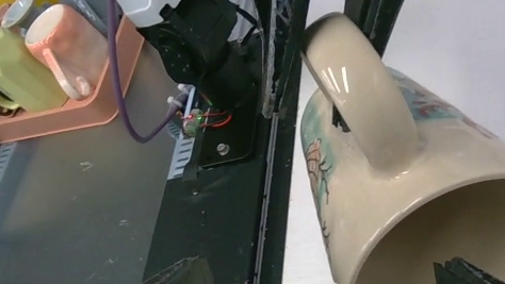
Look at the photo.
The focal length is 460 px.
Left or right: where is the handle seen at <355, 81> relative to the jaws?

I'm going with right.

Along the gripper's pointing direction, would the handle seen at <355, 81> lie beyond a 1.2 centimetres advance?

Yes

